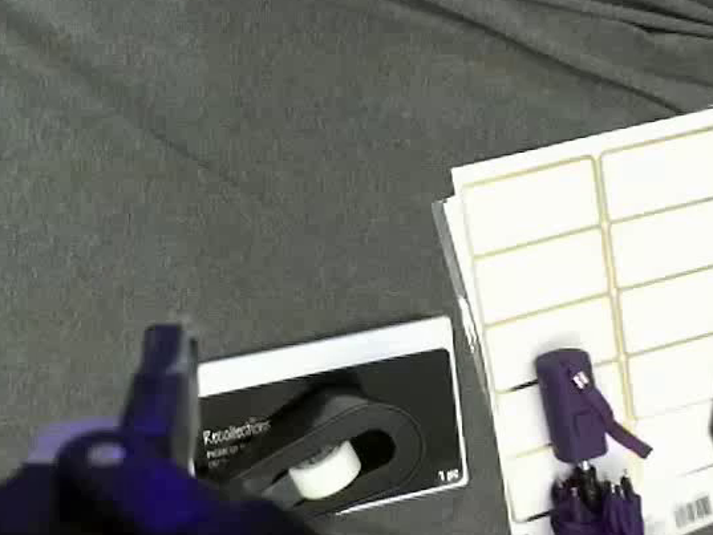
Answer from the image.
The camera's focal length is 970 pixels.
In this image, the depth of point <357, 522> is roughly 70 cm.
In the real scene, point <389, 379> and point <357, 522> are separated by 11 cm, point to point.
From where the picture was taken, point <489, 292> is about 70 cm away.
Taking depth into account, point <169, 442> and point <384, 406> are 50 cm apart.
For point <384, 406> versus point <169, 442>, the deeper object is point <384, 406>.
